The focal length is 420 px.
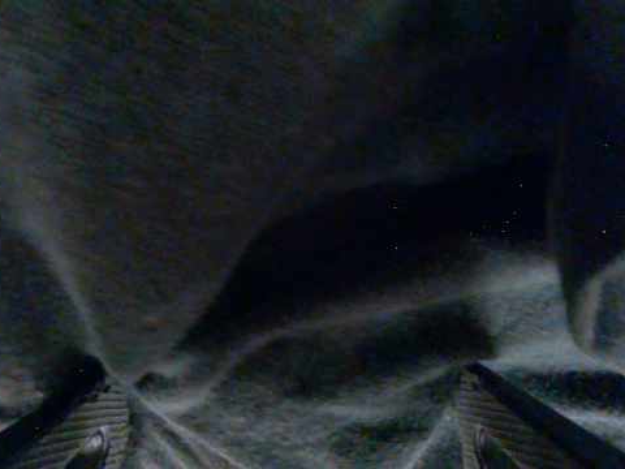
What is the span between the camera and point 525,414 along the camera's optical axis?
71mm

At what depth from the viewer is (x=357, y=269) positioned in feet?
0.279

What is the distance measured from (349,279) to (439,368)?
0.100ft

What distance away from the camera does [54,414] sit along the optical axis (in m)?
0.068

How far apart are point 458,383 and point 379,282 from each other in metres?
0.033

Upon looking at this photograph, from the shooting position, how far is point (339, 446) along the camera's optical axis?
101mm

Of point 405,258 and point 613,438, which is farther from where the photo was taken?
point 613,438

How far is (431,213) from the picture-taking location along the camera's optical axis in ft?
0.274

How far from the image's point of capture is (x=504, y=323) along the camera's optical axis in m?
0.091

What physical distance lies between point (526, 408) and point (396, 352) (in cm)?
2.8

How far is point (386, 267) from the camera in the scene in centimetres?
8.5

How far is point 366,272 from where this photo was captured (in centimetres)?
8.5

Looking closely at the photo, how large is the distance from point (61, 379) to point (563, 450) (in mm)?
90

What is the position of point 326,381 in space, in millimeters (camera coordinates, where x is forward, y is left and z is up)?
(93, -3, -32)

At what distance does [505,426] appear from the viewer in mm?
76

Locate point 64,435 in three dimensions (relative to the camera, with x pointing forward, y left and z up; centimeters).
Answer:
(6.9, 4.2, -3.4)

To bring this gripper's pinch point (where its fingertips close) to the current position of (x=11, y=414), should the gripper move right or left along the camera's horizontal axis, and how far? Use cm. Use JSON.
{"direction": "left", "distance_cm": 5.7}

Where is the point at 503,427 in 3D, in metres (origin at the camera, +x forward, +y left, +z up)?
(0.077, -0.034, -0.035)

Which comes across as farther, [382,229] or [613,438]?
[613,438]

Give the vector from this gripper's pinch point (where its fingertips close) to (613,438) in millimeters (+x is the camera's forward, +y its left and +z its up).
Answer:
(14, -81, -18)

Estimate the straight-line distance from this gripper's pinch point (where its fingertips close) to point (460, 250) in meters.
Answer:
0.047

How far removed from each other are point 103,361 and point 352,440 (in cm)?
6.0
